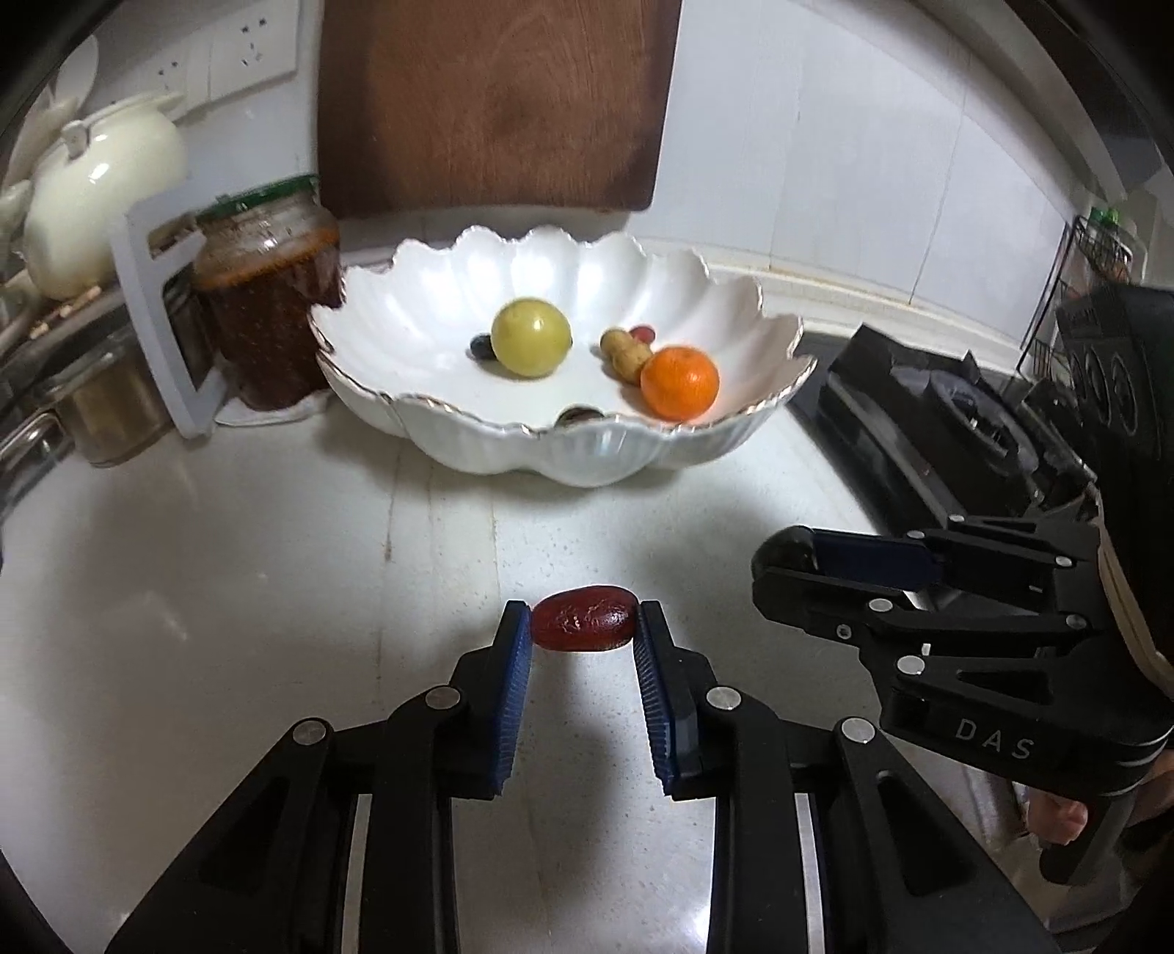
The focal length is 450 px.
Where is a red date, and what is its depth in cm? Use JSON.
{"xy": [582, 618], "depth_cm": 11.9}
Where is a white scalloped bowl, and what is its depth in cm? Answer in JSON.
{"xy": [441, 434], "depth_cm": 15.5}
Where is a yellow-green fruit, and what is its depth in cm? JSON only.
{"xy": [530, 336], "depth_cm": 24.5}
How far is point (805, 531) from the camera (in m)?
0.149
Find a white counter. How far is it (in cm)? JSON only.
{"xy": [221, 588], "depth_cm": 16.1}
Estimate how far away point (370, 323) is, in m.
0.244
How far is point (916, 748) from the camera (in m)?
0.133
